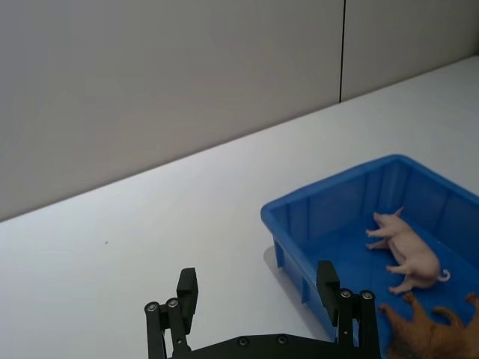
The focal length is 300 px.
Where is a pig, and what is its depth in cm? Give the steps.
Location: (404, 250)
Edge pixels: (382, 214), (421, 288)
Span in the image = √((421 − 382)² + (288 − 214)²) = 84 px
True span ≈ 8.0 cm
Distance = focal length × true span ÷ span in the image = 300 × 8.0 ÷ 84 = 28.6 cm
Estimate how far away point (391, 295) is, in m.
0.261
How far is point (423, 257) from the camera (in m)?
0.257
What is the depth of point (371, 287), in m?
0.269
